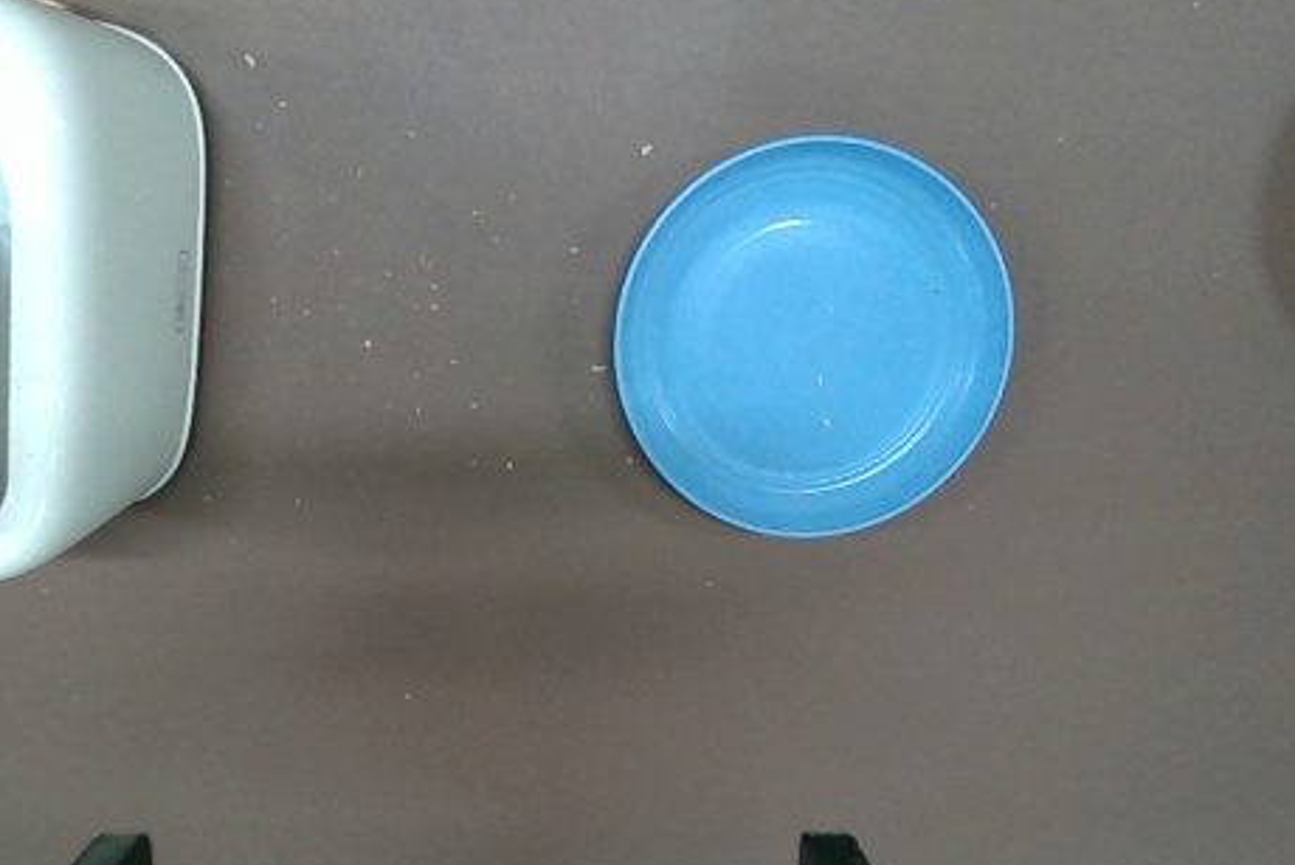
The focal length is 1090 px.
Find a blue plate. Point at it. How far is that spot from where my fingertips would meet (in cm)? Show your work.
Where the fingertips would meet: at (481, 856), depth ≈ 16.4 cm
Blue plate: at (812, 331), depth ≈ 55.2 cm
Forward = object depth - fingertip depth = 55.2 - 16.4 = 38.8 cm
Right of the fingertips ≈ 14.3 cm
Down from the fingertips ≈ -11.9 cm
Total distance = √(forward² + right² + down²) = √(38.8² + 14.3² + (-11.9)²) = 43.0 cm
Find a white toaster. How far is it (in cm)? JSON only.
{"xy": [94, 232], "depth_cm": 40.0}
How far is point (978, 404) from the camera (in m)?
0.55
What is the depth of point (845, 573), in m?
0.59
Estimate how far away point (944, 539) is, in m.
0.58
